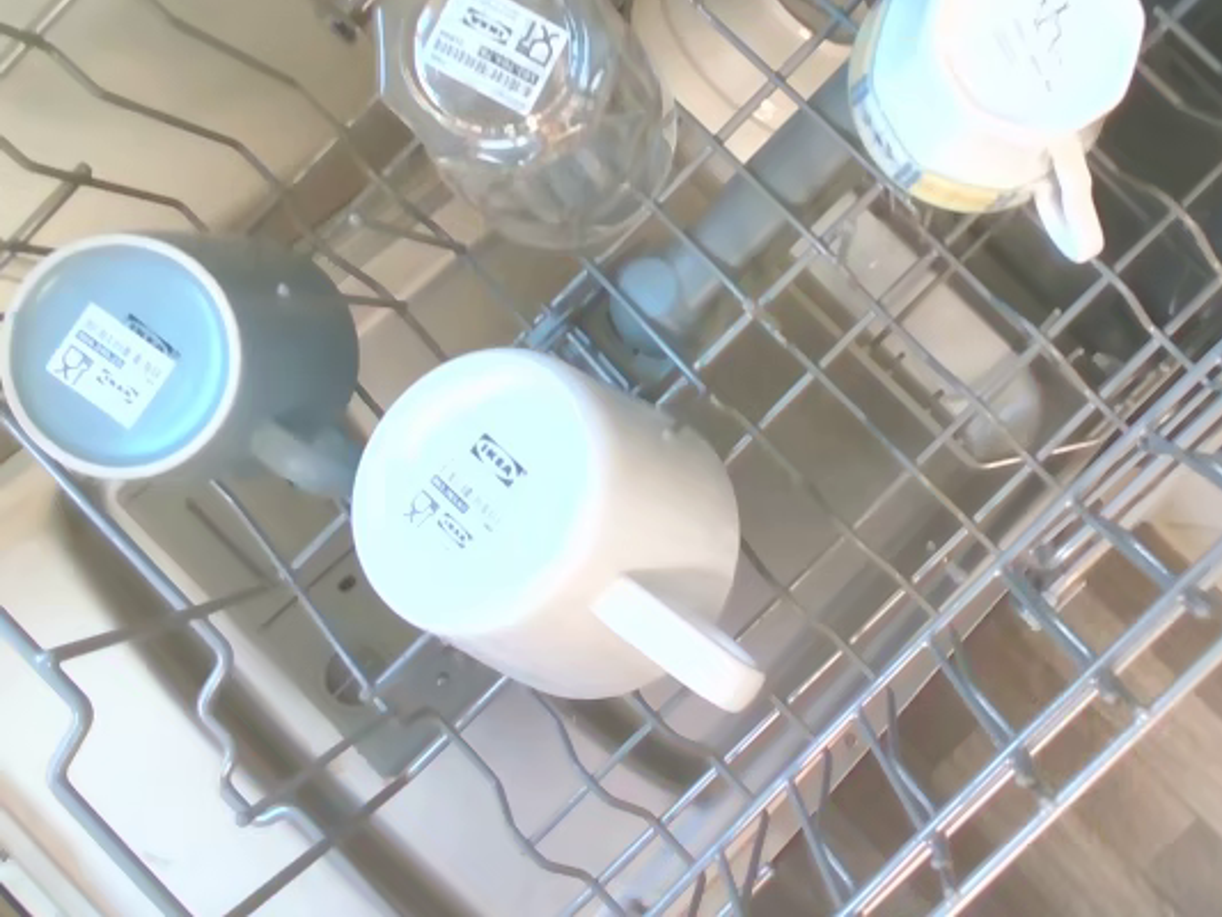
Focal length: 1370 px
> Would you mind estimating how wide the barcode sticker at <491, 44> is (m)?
0.031 metres.
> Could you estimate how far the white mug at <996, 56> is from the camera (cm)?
37.5 centimetres.
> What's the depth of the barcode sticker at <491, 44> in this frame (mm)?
367 millimetres.
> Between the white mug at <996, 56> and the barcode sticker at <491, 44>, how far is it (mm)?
136 millimetres.
